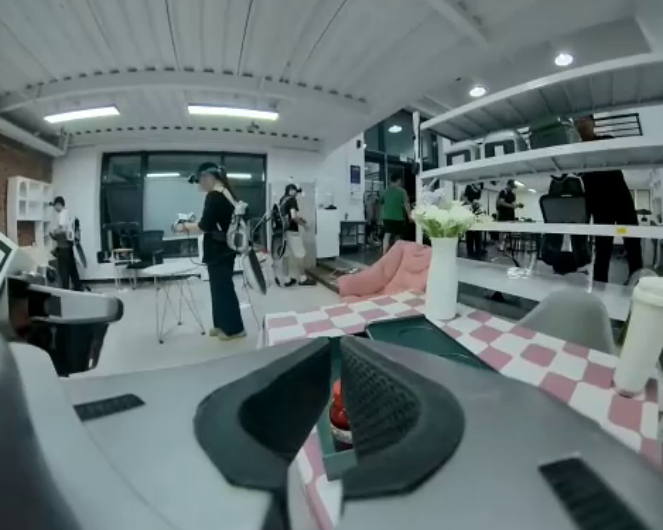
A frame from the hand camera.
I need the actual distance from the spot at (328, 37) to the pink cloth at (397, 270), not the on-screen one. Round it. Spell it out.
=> Eight feet.
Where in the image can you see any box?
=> (410, 334)
